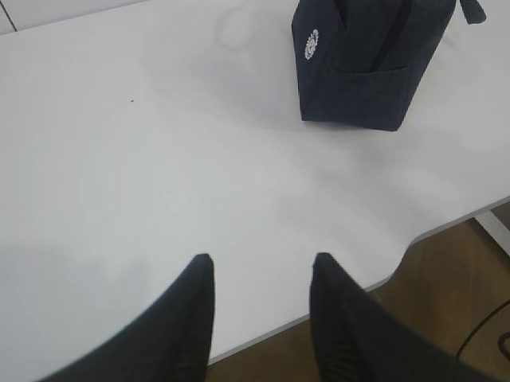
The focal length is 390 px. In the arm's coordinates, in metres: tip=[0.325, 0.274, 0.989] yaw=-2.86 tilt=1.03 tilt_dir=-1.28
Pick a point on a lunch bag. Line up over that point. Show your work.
Lunch bag: at (367, 63)
Where the gripper would land: below the image
Gap right in the image ≈ 0.108 m
Gap up in the image ≈ 0.294 m
Image right, in the arm's axes = (cos(yaw), sin(yaw)) = (cos(-2.86), sin(-2.86)) = (-0.961, -0.278)
Image up, in the arm's axes = (-sin(yaw), cos(yaw)) = (0.278, -0.961)
Move = gap right · image right + gap up · image up = 0.108 · (-0.961, -0.278) + 0.294 · (0.278, -0.961) = (-0.022, -0.313) m
Goal = tip + move = (0.325, 0.274) + (-0.022, -0.313) = (0.303, -0.039) m
Distance to move = √((-0.022)² + (-0.313)²) = 0.314 m
Lined up before moving (within 0.02 m)? 0.314 ≥ 0.02, so no
